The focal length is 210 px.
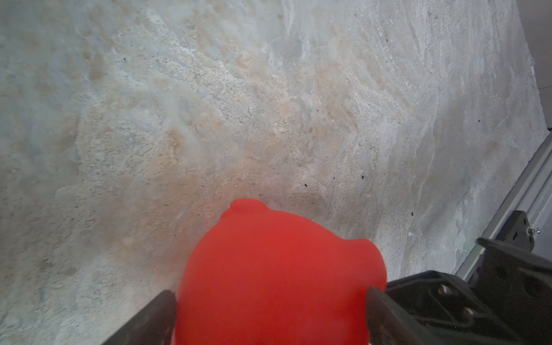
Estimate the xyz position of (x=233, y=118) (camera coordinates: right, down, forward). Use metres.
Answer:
(-0.033, -0.038, 0.158)

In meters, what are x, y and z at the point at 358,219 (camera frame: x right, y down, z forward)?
(0.083, 0.045, 0.208)

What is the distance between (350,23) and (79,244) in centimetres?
27.4

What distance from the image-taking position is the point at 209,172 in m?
0.151

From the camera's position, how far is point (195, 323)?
7.7 cm

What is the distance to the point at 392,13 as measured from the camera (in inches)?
9.11

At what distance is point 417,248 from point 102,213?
306 millimetres

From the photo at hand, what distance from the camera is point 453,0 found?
0.277 metres

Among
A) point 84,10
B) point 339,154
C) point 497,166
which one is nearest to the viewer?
point 84,10

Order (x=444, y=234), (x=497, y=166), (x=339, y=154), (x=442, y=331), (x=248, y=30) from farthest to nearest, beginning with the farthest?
(x=497, y=166)
(x=444, y=234)
(x=339, y=154)
(x=248, y=30)
(x=442, y=331)

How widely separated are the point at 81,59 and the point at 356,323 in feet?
0.643

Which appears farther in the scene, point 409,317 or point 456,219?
point 456,219

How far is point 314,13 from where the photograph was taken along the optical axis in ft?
0.620

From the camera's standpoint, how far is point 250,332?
74 mm

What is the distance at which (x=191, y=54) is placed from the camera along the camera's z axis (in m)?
0.146

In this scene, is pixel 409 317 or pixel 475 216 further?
pixel 475 216

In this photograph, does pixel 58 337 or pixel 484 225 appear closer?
pixel 58 337

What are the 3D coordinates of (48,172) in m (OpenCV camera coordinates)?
(-0.131, 0.000, 0.114)

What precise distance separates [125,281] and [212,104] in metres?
0.126

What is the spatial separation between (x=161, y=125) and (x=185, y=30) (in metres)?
0.065

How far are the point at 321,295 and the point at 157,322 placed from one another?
0.206 ft

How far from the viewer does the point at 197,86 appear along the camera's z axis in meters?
0.148

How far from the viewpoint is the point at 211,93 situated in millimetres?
151
